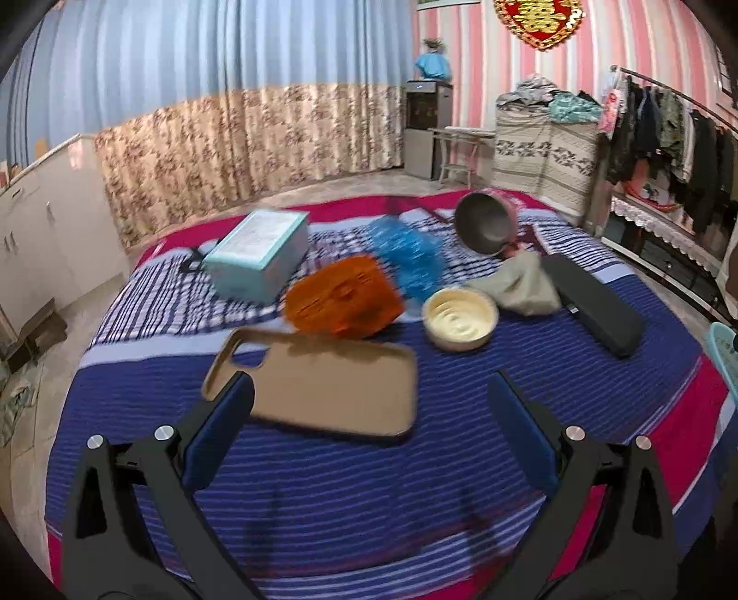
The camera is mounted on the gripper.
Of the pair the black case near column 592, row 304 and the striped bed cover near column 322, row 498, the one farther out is the black case.
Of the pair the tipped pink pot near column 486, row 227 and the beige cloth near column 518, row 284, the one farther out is the tipped pink pot.
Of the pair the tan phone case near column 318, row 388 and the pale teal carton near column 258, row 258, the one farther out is the pale teal carton.
